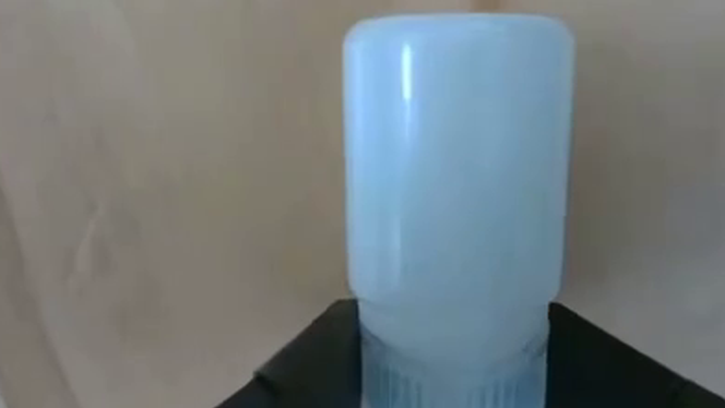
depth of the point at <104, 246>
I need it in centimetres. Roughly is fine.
11 cm
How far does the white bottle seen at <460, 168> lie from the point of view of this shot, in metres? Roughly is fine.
0.08 m
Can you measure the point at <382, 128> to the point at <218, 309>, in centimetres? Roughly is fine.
5 cm
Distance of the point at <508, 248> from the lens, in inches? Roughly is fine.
3 in
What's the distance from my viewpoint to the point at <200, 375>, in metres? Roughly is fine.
0.11 m
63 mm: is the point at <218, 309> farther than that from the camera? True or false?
true
